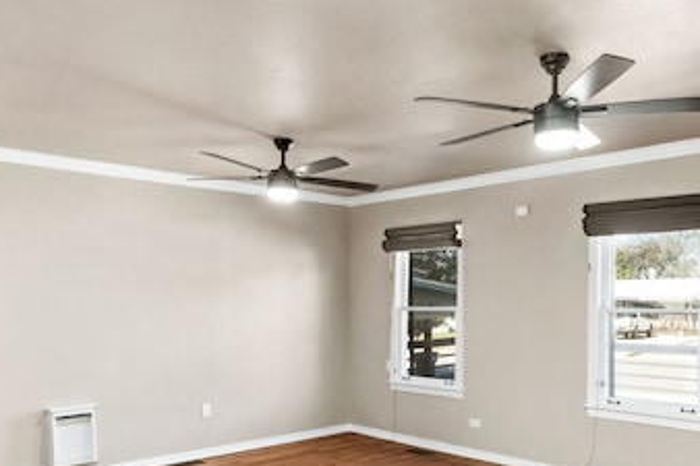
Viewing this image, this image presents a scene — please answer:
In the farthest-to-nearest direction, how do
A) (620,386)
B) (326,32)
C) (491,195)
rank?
(491,195), (620,386), (326,32)

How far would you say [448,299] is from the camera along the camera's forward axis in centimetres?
651

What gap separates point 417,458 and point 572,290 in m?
2.16

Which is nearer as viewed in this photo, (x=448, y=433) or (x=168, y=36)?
(x=168, y=36)

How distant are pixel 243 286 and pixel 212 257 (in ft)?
1.36

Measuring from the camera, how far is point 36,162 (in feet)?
18.6

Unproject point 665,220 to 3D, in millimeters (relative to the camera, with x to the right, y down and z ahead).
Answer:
(2305, -102, 4461)

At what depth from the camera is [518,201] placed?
566 cm

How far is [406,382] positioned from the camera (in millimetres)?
6648

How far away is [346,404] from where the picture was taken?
7.30 metres

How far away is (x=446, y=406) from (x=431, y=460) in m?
0.60

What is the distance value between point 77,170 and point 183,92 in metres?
2.30

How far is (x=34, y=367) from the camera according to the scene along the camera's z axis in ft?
18.2

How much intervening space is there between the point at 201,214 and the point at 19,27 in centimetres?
336

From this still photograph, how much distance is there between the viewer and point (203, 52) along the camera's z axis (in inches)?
132

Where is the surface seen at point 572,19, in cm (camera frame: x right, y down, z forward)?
(92, -88, 267)

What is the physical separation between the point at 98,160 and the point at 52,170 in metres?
0.34

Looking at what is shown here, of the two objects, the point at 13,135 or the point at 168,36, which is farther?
the point at 13,135

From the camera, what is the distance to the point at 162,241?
20.5ft

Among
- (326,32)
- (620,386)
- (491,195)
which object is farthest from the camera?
(491,195)

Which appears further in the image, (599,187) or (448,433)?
(448,433)

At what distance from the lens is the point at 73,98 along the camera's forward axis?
4.17 m

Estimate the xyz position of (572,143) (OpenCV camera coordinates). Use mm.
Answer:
(1043, -416, 2960)
